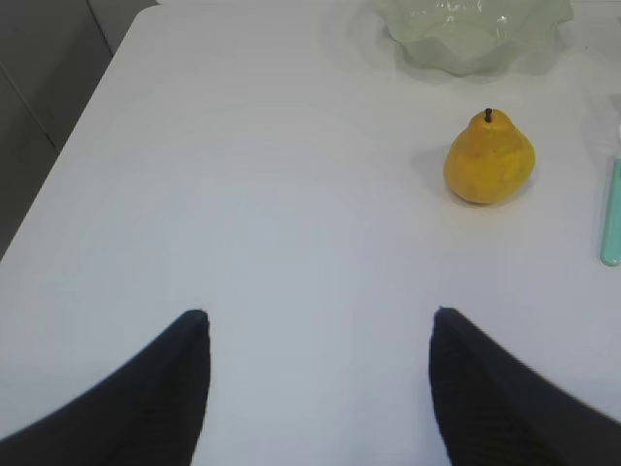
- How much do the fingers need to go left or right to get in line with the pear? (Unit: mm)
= right: 139
